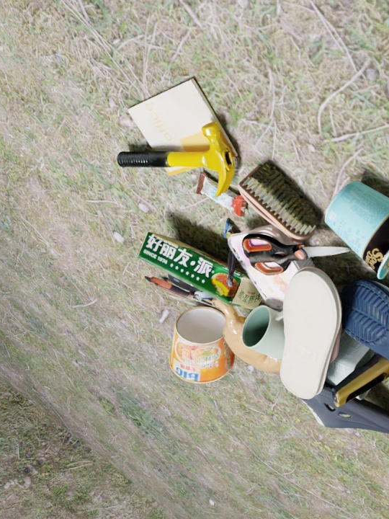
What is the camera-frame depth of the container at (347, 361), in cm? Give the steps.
Edge pixels: (357, 340), (326, 384)
True size across the line of sight ≈ 9.9 cm
Size in pixels = √((357 − 326)² + (384 − 340)²) = 54 px
Focal length ≈ 660 px
Distance = focal length × true size / size in pixels = 660 × 9.9 / 54 = 121.0 cm
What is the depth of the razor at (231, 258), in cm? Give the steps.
Edge pixels: (231, 219), (228, 286)
True size across the line of sight ≈ 12.3 cm
Size in pixels = √((231 − 228)² + (286 − 219)²) = 67 px
Distance = focal length × true size / size in pixels = 660 × 12.3 / 67 = 121.2 cm
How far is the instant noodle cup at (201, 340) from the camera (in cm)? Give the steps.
Edge pixels: (201, 305), (201, 383)
True size across the line of sight ≈ 17.4 cm
Size in pixels = 383 − 305 = 78 px
Distance = focal length × true size / size in pixels = 660 × 17.4 / 78 = 147.2 cm
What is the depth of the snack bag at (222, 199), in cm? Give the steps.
Edge pixels: (198, 181), (246, 208)
True size across the line of sight ≈ 9.9 cm
Size in pixels = √((246 − 198)² + (208 − 181)²) = 55 px
Distance = focal length × true size / size in pixels = 660 × 9.9 / 55 = 118.8 cm
